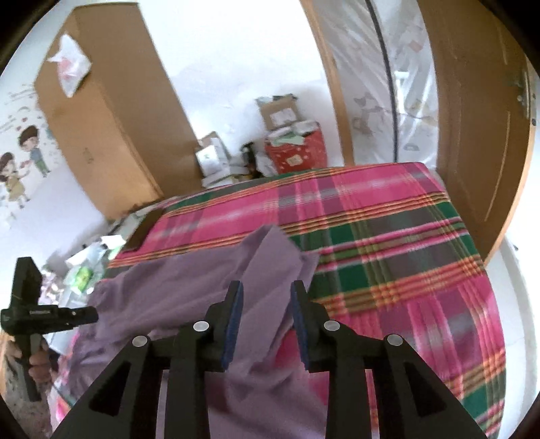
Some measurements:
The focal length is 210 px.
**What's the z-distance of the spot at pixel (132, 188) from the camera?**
It's roughly 100.9 centimeters from the lens.

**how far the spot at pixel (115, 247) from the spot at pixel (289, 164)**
I'd say 91.8 centimeters.

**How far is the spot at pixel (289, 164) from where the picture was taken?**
Around 106.8 centimeters.

